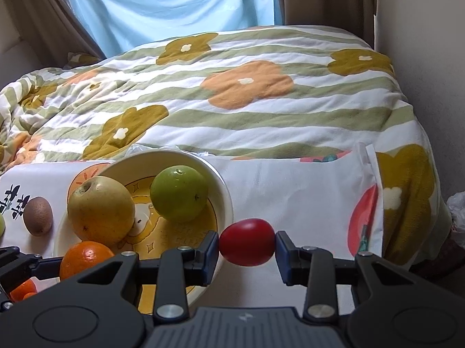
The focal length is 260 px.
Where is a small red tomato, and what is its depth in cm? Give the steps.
Position in the image: (248, 241)
Opposite edges: (247, 219), (247, 266)
Size in pixels = 266 − 219 = 47 px
Actual size ≈ 2.5 cm
Distance = focal length × actual size / size in pixels = 260 × 2.5 / 47 = 13.8 cm
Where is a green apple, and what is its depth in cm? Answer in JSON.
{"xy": [179, 192], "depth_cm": 21.8}
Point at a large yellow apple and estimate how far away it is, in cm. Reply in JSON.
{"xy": [100, 207], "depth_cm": 20.8}
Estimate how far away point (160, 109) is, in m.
0.73
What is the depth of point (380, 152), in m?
0.49
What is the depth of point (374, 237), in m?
0.17
